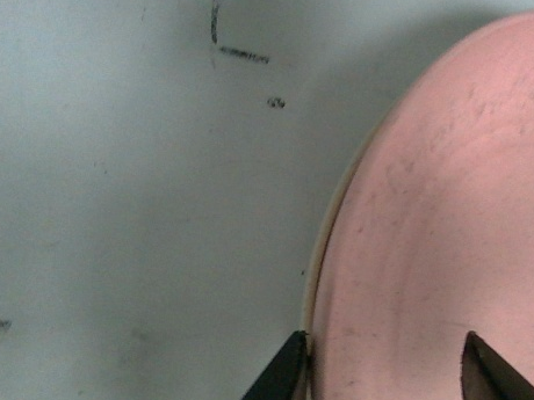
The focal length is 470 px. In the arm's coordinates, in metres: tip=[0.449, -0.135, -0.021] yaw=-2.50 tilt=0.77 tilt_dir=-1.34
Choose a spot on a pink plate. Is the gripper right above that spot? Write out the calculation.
Pink plate: at (524, 204)
Going straight down, the gripper lands at: (344, 332)
Offset right in the picture ≈ 0.076 m
Offset up in the picture ≈ 0.045 m
Picture right, in the arm's axes = (cos(yaw), sin(yaw)) = (cos(-2.50), sin(-2.50)) = (-0.801, -0.598)
Picture up, in the arm's axes = (-sin(yaw), cos(yaw)) = (0.598, -0.801)
Move = offset right × picture right + offset up × picture up = 0.076 × (-0.801, -0.598) + 0.045 × (0.598, -0.801) = (-0.034, -0.081) m
Goal = tip + move = (0.449, -0.135) + (-0.034, -0.081) = (0.415, -0.216) m
Distance to move = √((-0.034)² + (-0.081)²) = 0.088 m
Lined up (within 0.02 m)? 0.088 ≥ 0.02, so no
